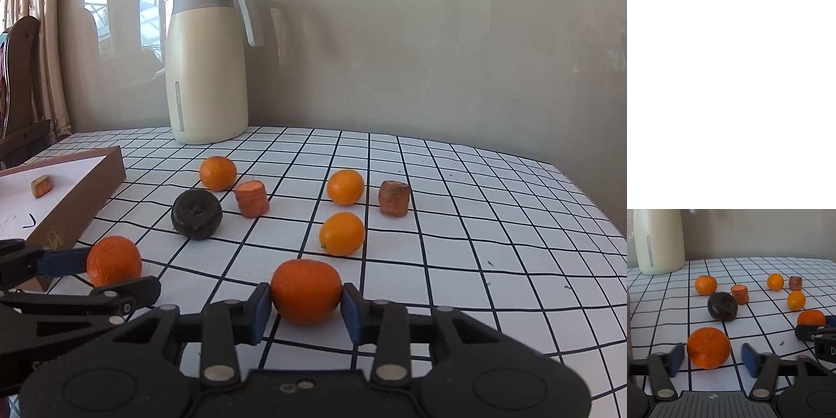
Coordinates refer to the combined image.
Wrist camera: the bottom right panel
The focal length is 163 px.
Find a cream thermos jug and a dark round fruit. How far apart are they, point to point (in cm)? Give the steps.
Cream thermos jug: at (658, 231), depth: about 34.0 cm
Dark round fruit: at (723, 306), depth: about 21.2 cm
Gap in the image plane: about 22.7 cm
Depth gap = 34.0 - 21.2 = 12.8 cm
Distance = sqrt(gap in the image plane^2 + depth gap^2) = sqrt(22.7^2 + 12.8^2) = 26.1 cm
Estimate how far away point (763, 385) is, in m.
0.066
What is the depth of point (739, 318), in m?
0.228
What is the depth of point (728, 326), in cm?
21.4
